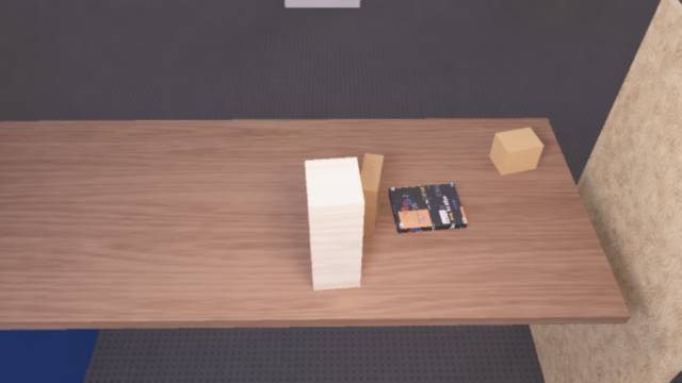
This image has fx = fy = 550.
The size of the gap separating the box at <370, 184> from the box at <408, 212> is 1 inch.
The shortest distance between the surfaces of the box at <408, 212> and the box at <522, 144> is 5 inches.
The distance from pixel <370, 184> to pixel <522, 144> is 16 inches.
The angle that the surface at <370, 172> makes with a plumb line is 90 degrees.
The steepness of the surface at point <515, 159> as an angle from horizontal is 90 degrees.
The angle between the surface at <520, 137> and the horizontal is 0 degrees.
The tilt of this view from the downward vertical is 43 degrees.
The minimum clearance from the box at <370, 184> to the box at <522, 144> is 12 inches.
